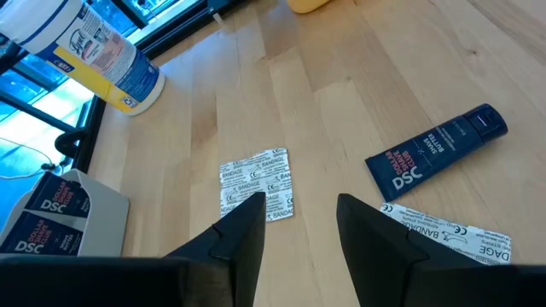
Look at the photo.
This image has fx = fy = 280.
Prompt: Depth order question: does pixel (299, 233) come after pixel (390, 279) going away from the camera? Yes or no?
Response: Yes.

Prompt: Depth order question: does pixel (224, 65) come after pixel (70, 90) going away from the camera? Yes or no?
Response: No.

Prompt: Depth order question: does pixel (421, 244) come after pixel (303, 153) going away from the camera? Yes or no?
Response: No.

Prompt: What's the distance to pixel (478, 55) from the camera position, in cm? No need to be exact. Say it as you would aloud.
Response: Twenty-six centimetres.

Prompt: What distance separates pixel (421, 244) from pixel (303, 153), in cm? No need to be exact. Say it as you would aloud.
Response: Twenty-four centimetres.

Prompt: distance pixel (299, 233) and pixel (224, 65)
Use cm. No need to be exact. Say it as you would aloud.
Response: Thirty-one centimetres.

Prompt: Checking: how far is pixel (70, 90) from pixel (390, 279), in cm? No need to be exact. Say it as you would aloud.
Response: Four hundred nine centimetres.

